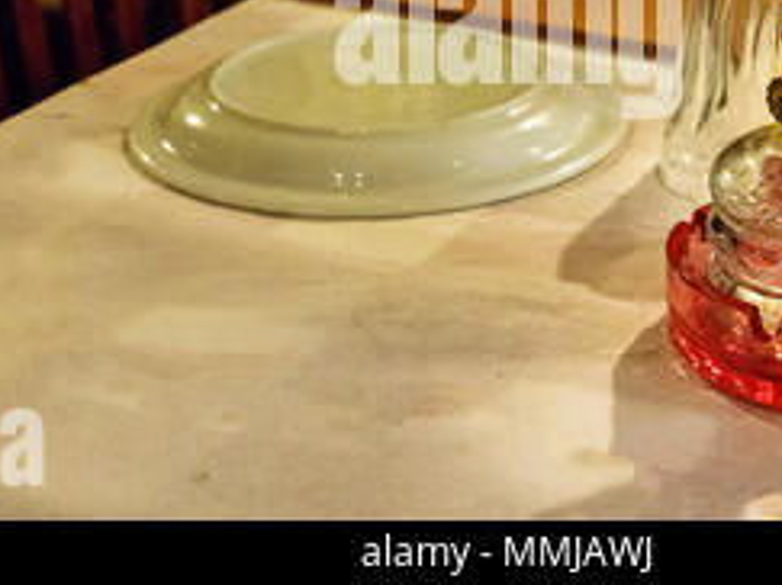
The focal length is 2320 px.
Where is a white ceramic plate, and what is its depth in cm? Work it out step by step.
Pixel: (365, 133)
Edges: (127, 133), (616, 139)
Size in pixels = √((616 - 127)² + (139 - 133)²) = 489 px
True size ≈ 18.6 cm
Distance from the camera = focal length × true size / size in pixels = 2320 × 18.6 / 489 = 88.2 cm
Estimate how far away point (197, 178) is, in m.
0.868
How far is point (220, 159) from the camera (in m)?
0.876
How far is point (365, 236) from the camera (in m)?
0.833
